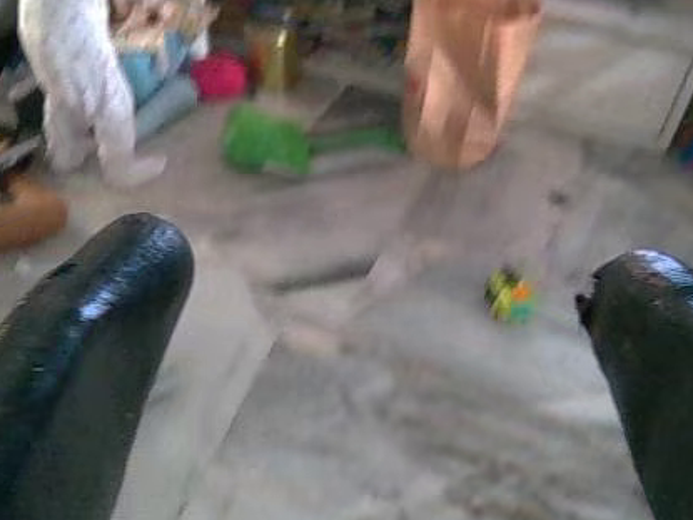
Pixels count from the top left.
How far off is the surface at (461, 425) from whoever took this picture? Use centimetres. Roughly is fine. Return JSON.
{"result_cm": 102}
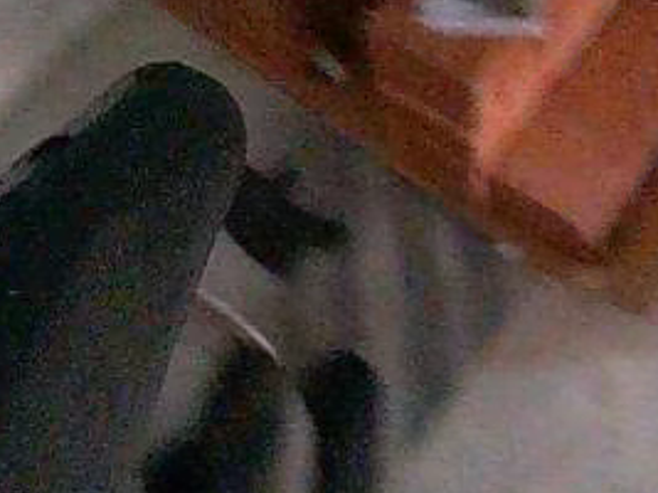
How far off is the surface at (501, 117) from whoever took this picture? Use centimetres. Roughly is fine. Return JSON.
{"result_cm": 73}
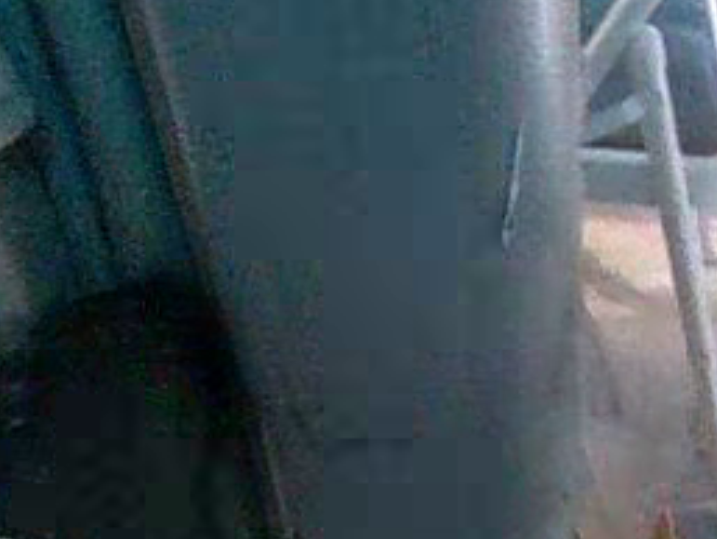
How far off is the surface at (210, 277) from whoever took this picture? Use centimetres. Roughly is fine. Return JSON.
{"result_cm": 9}
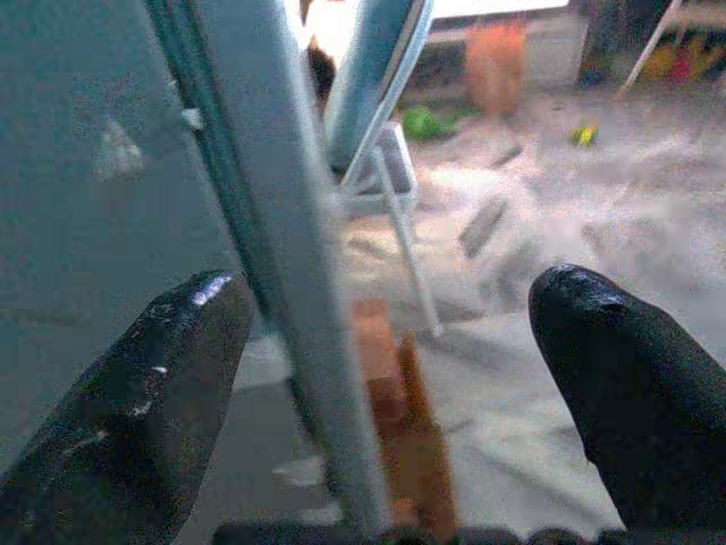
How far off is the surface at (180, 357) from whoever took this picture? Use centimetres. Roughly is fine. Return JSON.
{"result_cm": 7}
